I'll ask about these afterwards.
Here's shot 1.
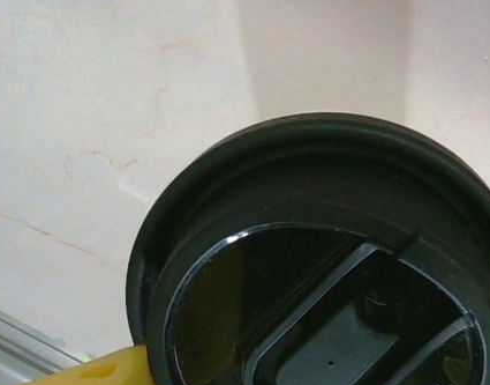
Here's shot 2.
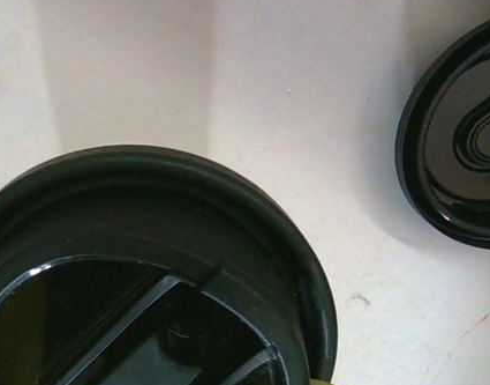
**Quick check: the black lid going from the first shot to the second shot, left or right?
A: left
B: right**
A: left

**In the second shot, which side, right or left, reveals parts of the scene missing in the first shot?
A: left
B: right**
B: right

